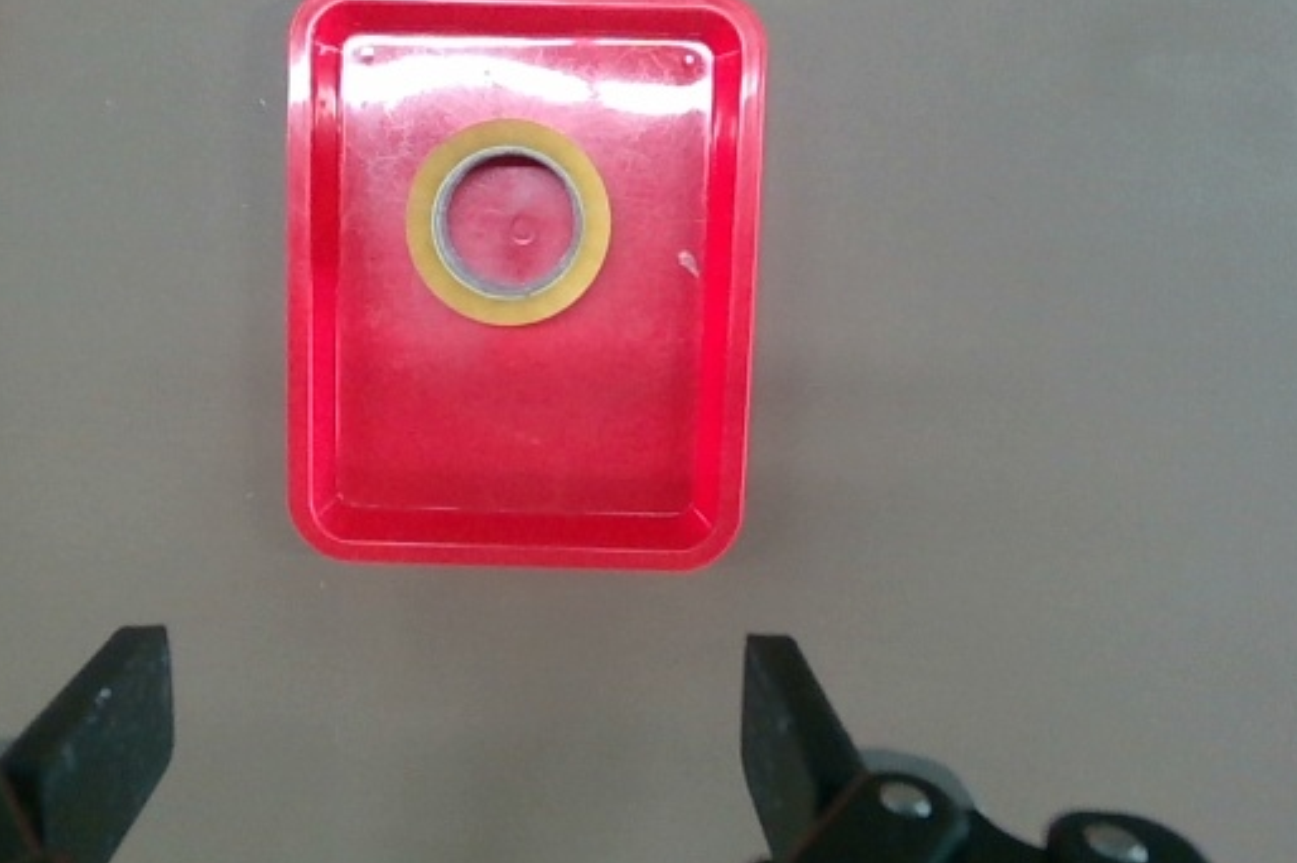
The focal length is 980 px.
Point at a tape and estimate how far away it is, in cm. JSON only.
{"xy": [483, 299], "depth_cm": 53.8}
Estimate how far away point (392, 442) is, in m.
0.595
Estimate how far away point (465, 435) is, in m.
0.594
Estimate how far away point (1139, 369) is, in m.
0.585
